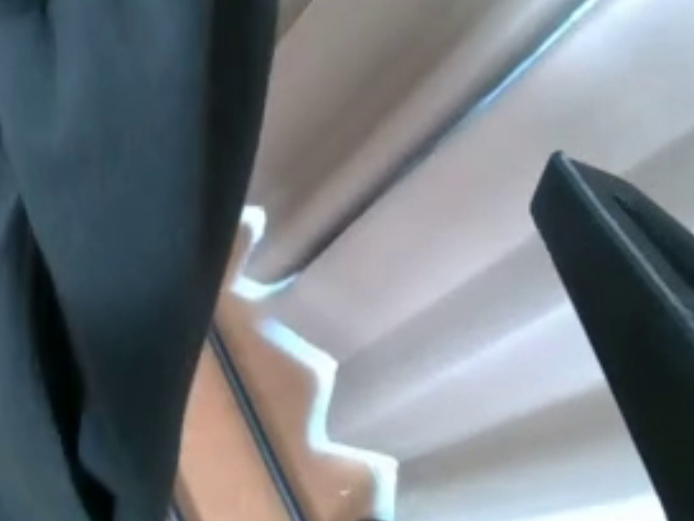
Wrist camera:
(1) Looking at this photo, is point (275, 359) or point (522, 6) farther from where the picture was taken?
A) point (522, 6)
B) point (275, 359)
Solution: B
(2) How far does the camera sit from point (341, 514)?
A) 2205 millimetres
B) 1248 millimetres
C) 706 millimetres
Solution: B
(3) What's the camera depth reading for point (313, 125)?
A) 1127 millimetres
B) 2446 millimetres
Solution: A
